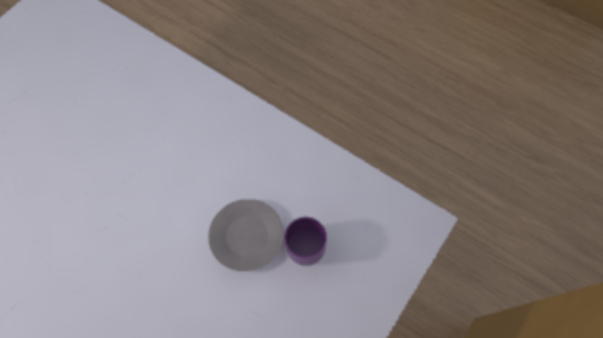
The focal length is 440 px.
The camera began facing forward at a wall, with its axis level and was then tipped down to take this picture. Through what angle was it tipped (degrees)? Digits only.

65

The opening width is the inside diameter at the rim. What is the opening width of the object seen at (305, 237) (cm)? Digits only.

7.7

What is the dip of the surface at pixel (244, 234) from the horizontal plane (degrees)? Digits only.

0

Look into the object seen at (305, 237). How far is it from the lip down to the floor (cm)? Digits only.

7.3

